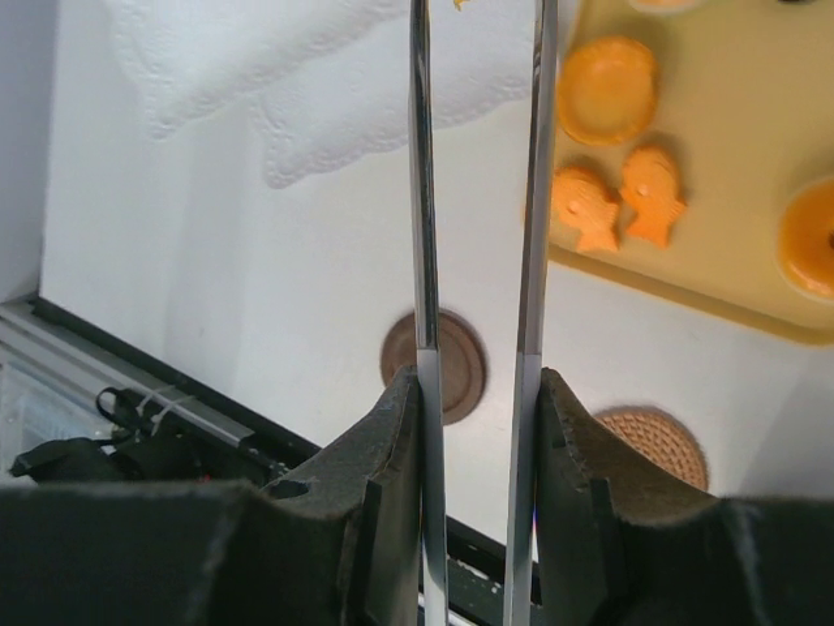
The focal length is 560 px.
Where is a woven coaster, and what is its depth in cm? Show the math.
Location: (645, 427)
Edges: (619, 408), (707, 472)
Size in the image = sqrt((707 - 619)^2 + (472 - 408)^2) = 109 px
Physical size ≈ 6.9 cm
Depth = focal length * physical size / size in the image = 560 * 6.9 / 109 = 35.4 cm
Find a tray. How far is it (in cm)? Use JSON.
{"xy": [825, 88], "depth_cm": 31.1}
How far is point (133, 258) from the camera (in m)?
0.54
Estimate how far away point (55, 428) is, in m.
0.62
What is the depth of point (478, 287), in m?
0.41
